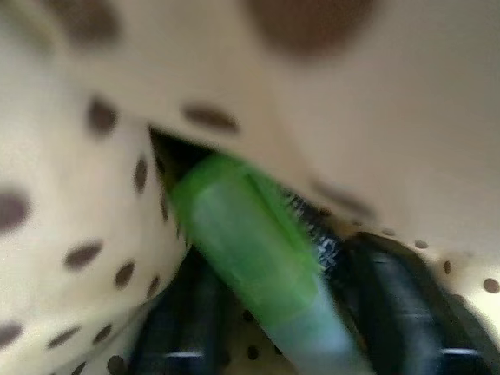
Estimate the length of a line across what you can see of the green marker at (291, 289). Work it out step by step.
Physical size ≈ 1.9 cm
Opposite edges: (255, 318), (322, 266)
Size in the image = √((322 - 255)² + (318 - 266)²) = 85 px
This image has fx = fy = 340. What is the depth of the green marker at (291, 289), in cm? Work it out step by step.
Depth = focal length × physical size / size in the image = 340 × 1.9 / 85 = 7.6 cm
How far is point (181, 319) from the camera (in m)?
0.064
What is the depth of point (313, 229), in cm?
8.2
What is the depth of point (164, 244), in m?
0.064
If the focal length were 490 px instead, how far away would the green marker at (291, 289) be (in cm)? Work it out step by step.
Depth = focal length × physical size / size in the image = 490 × 1.9 / 85 = 11.0 cm
